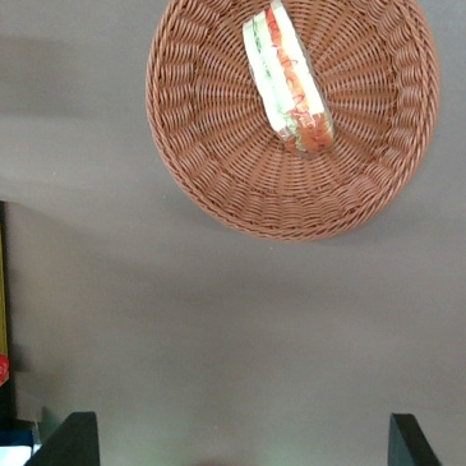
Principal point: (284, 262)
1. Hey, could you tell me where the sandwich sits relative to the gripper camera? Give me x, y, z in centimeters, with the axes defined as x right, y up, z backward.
(0.3, 16.5, -44.0)
